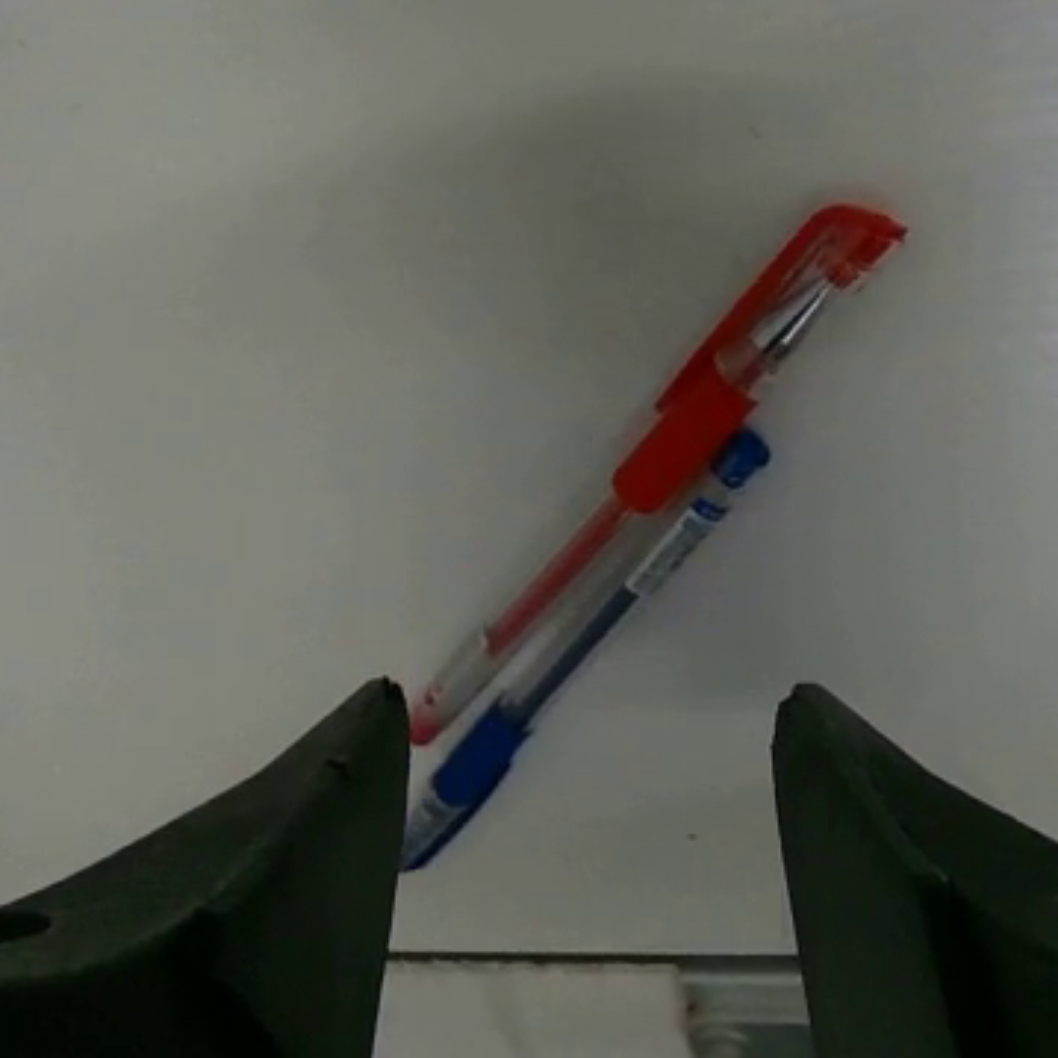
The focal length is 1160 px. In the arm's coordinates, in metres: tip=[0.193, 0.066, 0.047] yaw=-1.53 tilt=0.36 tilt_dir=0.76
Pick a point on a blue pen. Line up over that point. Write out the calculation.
Blue pen: pixel (478, 764)
Spot straight below the gripper: (679, 469)
Gap right in the image: about -0.041 m
Gap up in the image: about -0.079 m
Image right, in the arm's axes = (cos(yaw), sin(yaw)) = (cos(-1.53), sin(-1.53)) = (0.041, -0.999)
Image up, in the arm's axes = (-sin(yaw), cos(yaw)) = (0.999, 0.041)
Move = gap right * image right + gap up * image up = -0.041 * (0.041, -0.999) + (-0.079) * (0.999, 0.041) = (-0.081, 0.038) m
New position = tip + move = (0.193, 0.066) + (-0.081, 0.038) = (0.112, 0.104) m
Distance to move = sqrt((-0.081)^2 + 0.038^2) = 0.089 m
Lined up already (within 0.02 m)? 0.089 >= 0.02, so no
